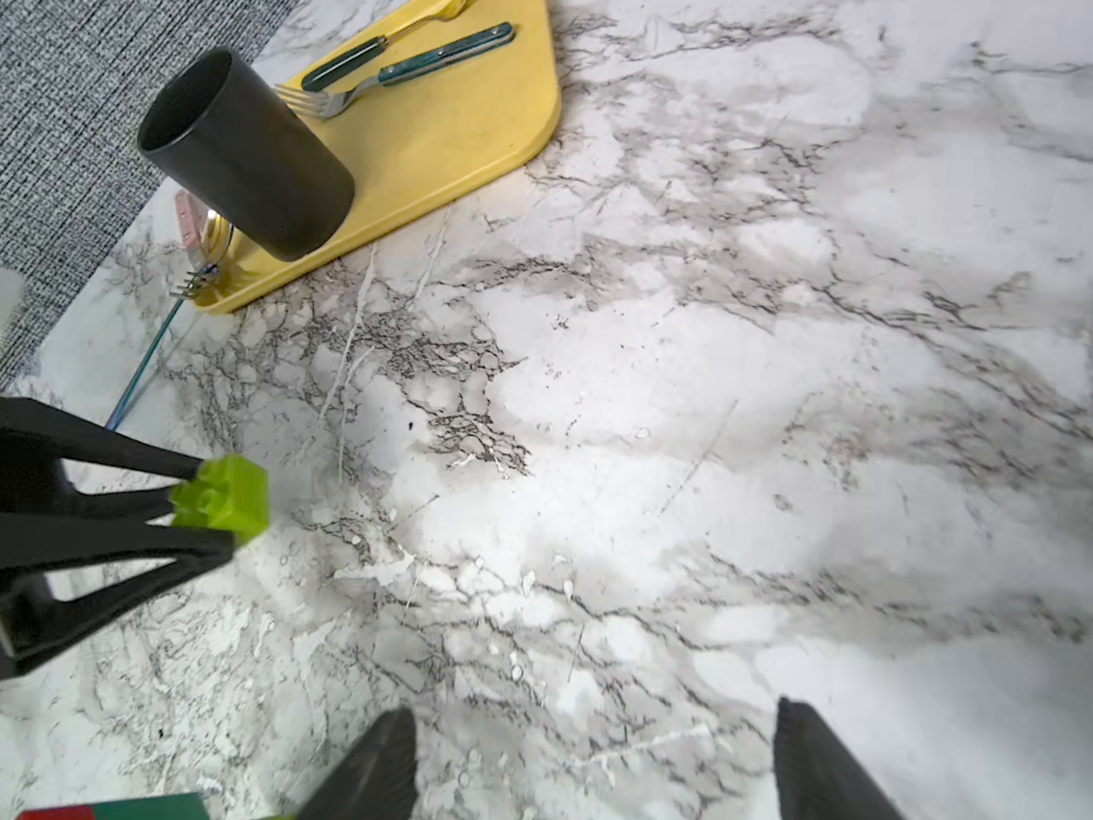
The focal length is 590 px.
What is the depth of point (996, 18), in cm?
25.9
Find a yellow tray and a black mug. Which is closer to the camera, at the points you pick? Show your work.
Yellow tray: at (427, 138), depth: about 40.4 cm
Black mug: at (223, 135), depth: about 33.9 cm
Depths: 33.9 < 40.4
Closer to the camera: black mug
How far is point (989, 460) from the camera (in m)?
0.194
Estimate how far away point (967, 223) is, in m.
0.228
